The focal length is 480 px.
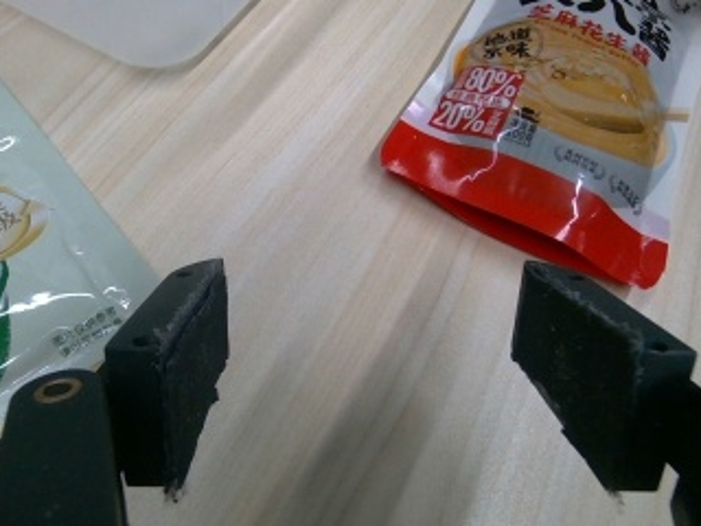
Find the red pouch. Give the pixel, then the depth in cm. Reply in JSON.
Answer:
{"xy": [553, 108], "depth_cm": 15.2}

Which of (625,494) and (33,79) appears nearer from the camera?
(625,494)

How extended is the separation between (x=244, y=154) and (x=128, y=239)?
0.046 metres

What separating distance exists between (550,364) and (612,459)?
0.019m

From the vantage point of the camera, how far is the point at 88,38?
16.7 centimetres

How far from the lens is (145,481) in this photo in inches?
2.60

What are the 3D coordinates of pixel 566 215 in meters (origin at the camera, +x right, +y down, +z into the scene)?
(0.062, -0.014, 0.139)

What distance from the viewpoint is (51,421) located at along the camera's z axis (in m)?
0.055

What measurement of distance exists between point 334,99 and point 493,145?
5.9cm

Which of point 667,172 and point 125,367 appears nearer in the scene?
point 125,367

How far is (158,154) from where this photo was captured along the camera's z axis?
0.500 feet

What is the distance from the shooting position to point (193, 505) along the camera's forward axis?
11.2cm

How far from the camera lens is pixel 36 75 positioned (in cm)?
16.0

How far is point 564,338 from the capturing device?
8.4cm

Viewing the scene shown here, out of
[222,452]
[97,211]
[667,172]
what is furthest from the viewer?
[667,172]

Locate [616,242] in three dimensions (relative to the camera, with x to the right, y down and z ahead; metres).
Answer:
(0.078, -0.006, 0.142)

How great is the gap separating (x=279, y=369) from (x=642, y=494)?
96 mm

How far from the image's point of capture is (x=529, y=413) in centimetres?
13.1
